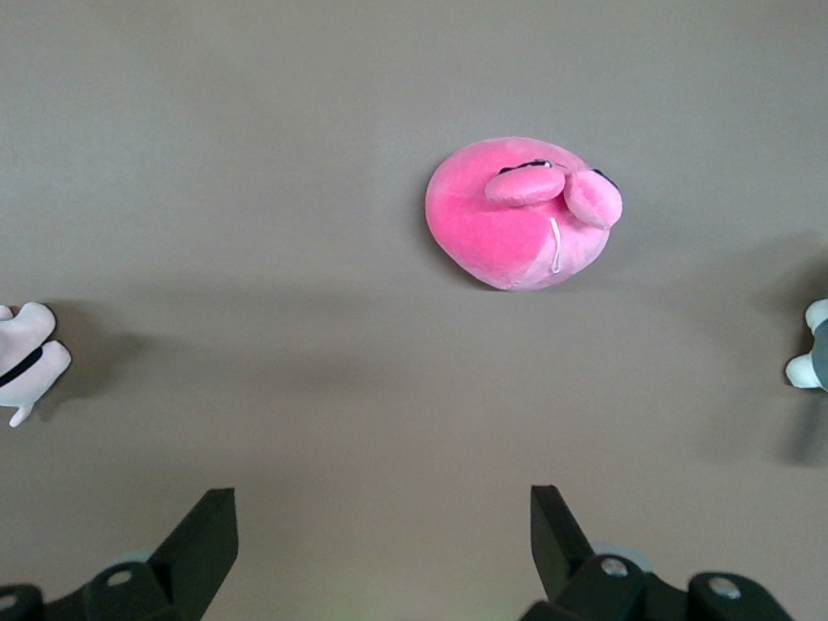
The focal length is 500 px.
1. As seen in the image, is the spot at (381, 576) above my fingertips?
no
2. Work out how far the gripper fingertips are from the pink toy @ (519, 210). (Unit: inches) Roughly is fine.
13
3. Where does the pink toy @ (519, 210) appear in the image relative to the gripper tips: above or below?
above
